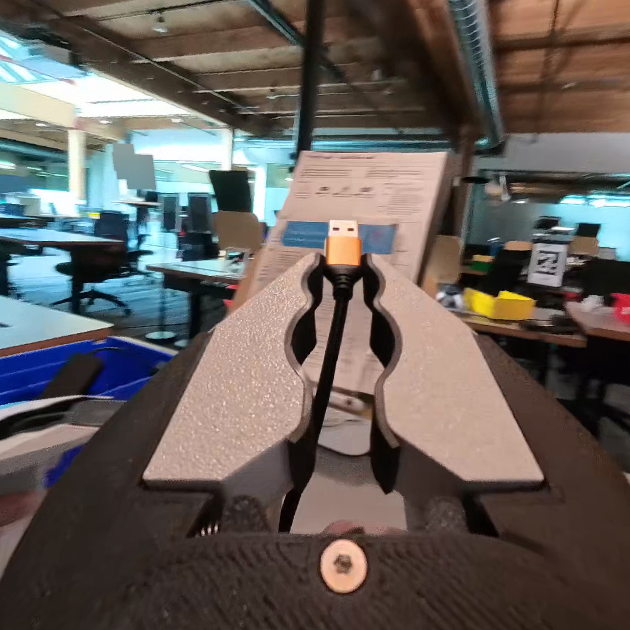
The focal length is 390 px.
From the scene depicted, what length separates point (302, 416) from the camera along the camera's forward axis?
0.07 metres

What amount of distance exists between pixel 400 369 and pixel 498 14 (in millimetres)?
4916

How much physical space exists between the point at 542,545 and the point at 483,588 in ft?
0.04

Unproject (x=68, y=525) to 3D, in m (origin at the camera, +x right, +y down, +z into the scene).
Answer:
(-0.035, 0.030, 0.062)

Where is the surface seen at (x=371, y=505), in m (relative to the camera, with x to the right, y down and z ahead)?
(0.075, 0.235, 0.502)

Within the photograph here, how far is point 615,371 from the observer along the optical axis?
1.80m

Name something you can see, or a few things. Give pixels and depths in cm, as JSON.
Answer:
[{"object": "orange plug", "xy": [344, 247], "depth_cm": 14.9}]

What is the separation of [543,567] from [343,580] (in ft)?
0.08

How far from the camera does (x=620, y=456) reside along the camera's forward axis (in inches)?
78.77

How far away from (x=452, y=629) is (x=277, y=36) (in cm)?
579.6

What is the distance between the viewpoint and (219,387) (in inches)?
3.23

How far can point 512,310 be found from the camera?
174.0 cm

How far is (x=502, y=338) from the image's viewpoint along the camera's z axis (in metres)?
1.72

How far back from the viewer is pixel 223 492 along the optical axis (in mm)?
66

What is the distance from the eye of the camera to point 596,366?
174.1 centimetres
